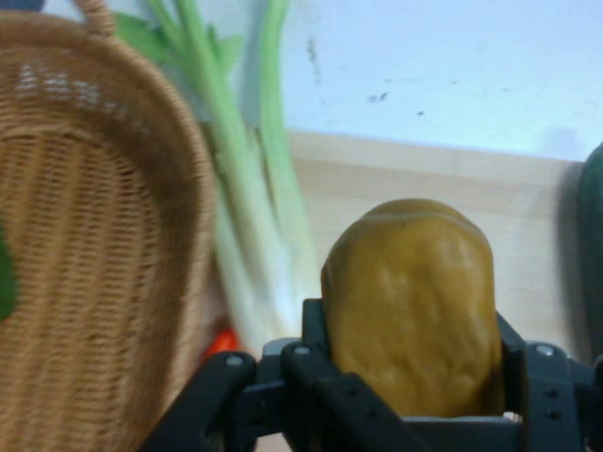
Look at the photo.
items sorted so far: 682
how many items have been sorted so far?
682 items
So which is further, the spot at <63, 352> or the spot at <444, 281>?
the spot at <63, 352>
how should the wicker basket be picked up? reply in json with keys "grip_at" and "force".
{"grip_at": "rim", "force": "gentle"}
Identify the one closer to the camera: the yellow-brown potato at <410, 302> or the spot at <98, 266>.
the yellow-brown potato at <410, 302>
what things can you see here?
a wicker basket, some green onions, a brownish lump held in a black gripper, a bit of something red, and parts of some dark green things at the edges.
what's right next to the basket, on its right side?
the green onions
